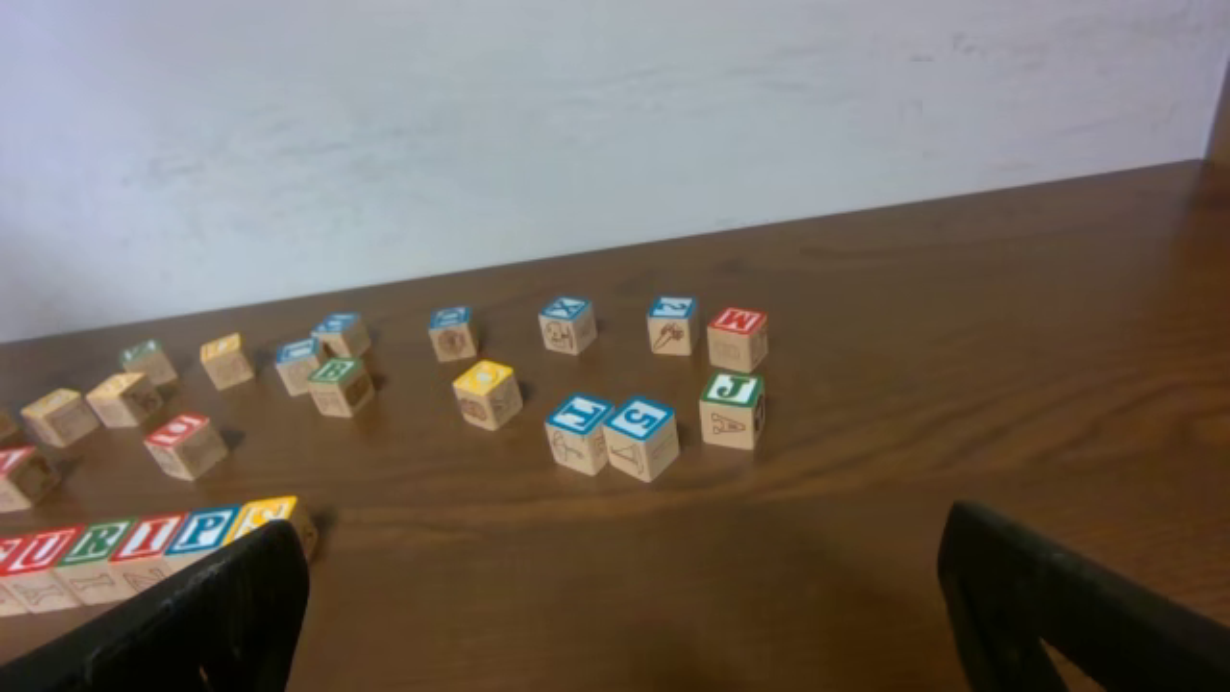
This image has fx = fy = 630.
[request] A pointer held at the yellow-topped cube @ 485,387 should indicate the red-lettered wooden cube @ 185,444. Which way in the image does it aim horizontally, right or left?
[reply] Left.
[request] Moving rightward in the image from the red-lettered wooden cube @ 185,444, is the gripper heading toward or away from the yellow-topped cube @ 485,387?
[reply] Toward.
